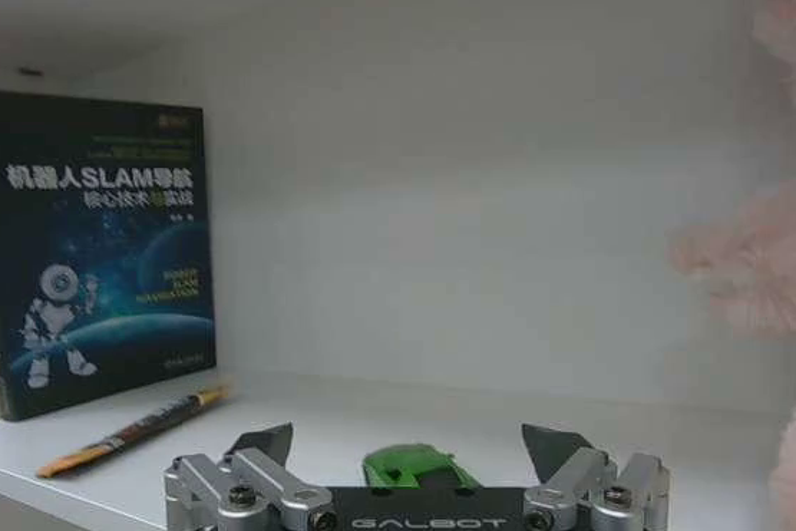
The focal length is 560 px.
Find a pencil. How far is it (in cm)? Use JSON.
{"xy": [138, 429], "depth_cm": 37.4}
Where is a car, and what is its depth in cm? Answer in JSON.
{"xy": [415, 467], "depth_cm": 25.8}
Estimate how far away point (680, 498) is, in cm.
25.0
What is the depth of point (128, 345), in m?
0.51
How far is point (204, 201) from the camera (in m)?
0.54
